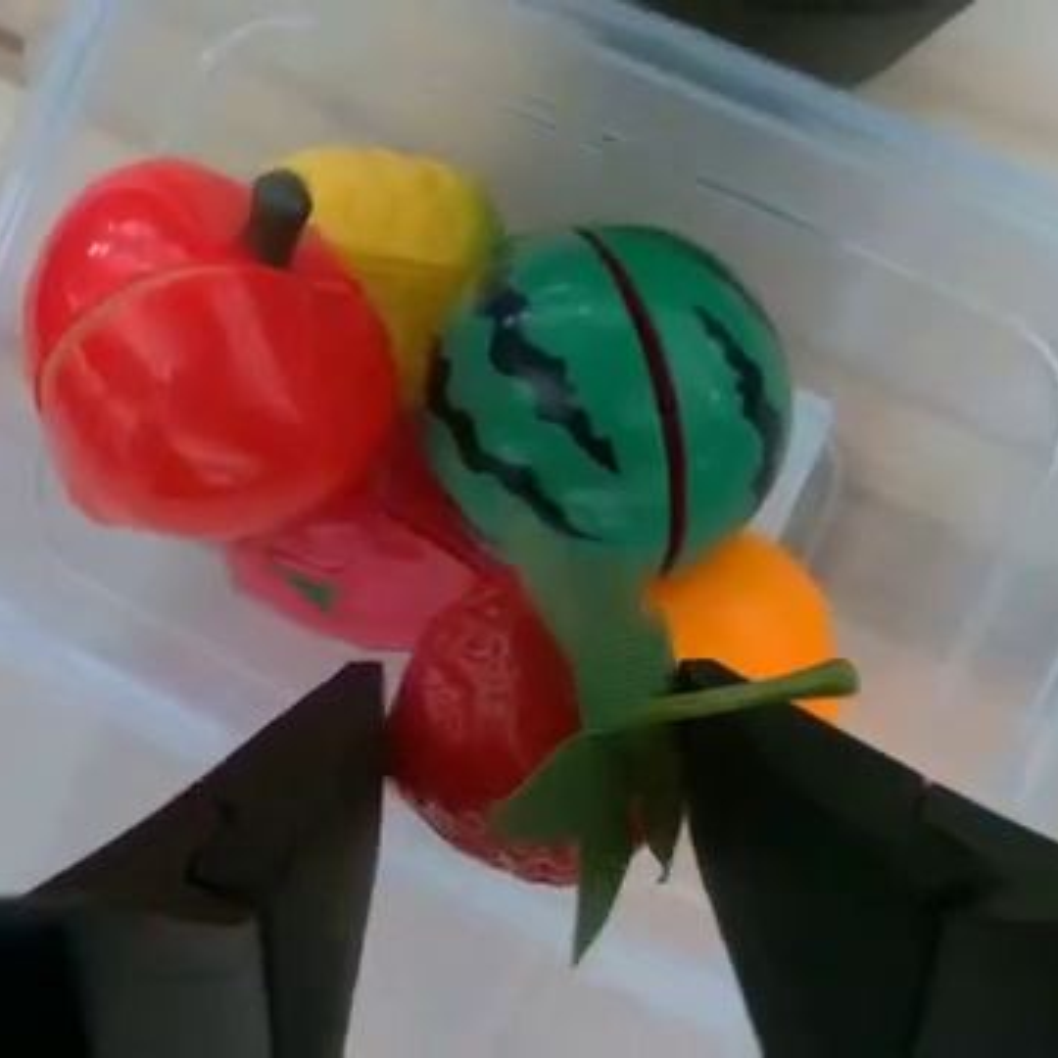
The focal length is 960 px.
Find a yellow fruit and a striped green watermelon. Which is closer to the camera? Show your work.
Yellow fruit: at (407, 216), depth ≈ 18.1 cm
Striped green watermelon: at (609, 409), depth ≈ 14.0 cm
Comparison: 14.0 < 18.1
Closer to the camera: striped green watermelon
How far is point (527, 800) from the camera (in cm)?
9.1
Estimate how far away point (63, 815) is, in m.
0.235
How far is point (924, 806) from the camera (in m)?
0.070
